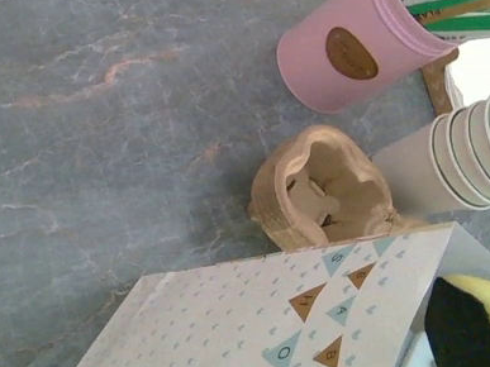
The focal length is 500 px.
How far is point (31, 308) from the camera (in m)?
0.344
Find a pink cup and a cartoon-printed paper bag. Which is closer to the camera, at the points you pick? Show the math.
Pink cup: at (361, 42), depth ≈ 43.7 cm
Cartoon-printed paper bag: at (290, 335), depth ≈ 17.0 cm
Compare the depths: 17.0 < 43.7
Closer: cartoon-printed paper bag
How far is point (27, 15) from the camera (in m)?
0.426
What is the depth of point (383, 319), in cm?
14.3
